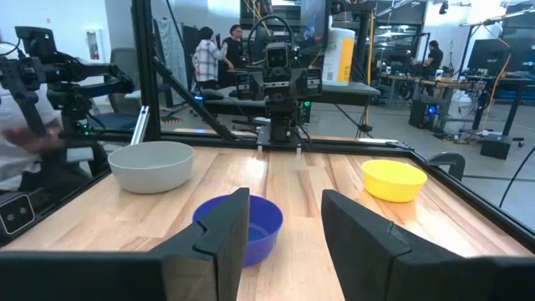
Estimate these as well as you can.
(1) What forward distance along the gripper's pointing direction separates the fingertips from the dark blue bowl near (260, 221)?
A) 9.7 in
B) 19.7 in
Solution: A
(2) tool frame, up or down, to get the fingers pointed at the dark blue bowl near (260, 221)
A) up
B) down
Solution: B
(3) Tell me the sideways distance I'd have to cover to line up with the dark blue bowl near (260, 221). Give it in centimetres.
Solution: left: 1.9 cm
